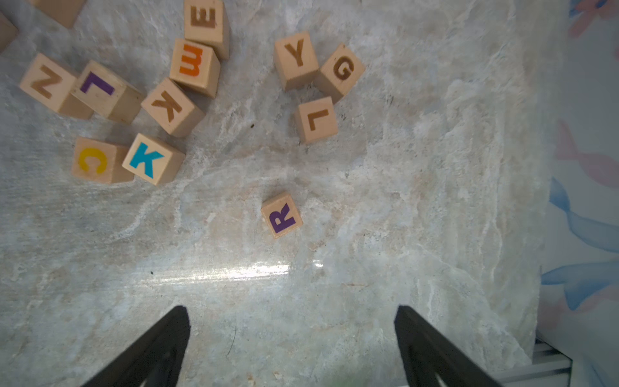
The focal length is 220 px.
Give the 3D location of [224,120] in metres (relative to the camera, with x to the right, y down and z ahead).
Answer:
(-0.082, -0.065, 0.203)

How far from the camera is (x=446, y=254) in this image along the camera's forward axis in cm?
26.4

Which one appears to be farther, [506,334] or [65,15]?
[506,334]

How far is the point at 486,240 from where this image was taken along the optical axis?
27.2 cm

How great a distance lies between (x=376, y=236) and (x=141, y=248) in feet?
0.792

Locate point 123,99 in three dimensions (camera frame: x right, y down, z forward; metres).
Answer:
(-0.149, -0.070, 0.164)

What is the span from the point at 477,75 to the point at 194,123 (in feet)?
0.974

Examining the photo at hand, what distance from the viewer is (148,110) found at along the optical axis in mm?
164

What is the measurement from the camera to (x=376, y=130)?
23.2 centimetres

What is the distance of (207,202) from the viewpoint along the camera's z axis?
0.208 m

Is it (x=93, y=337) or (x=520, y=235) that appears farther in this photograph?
(x=520, y=235)

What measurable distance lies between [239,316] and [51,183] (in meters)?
0.211

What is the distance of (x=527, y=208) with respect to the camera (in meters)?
0.278

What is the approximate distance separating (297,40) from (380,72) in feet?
0.311

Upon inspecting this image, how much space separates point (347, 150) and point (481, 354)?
29.8 centimetres

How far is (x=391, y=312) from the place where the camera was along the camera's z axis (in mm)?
259

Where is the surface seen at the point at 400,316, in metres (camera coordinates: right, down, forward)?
(0.038, 0.048, 0.094)

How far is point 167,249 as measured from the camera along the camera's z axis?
0.676 feet

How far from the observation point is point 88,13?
0.174 m

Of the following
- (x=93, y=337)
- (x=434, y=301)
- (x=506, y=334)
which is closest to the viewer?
(x=93, y=337)

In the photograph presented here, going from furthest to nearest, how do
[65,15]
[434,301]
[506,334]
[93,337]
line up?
[506,334], [434,301], [93,337], [65,15]

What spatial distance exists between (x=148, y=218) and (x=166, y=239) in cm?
2.4
